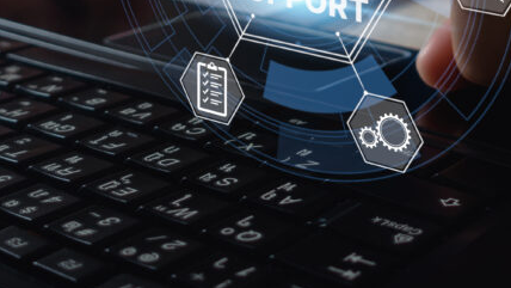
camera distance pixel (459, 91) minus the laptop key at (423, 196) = 51 millimetres
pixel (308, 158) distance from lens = 333 millimetres
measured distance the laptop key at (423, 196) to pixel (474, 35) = 47 millimetres
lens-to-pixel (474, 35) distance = 339 millimetres
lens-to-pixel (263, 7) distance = 359 millimetres
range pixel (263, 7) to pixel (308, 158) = 47 millimetres
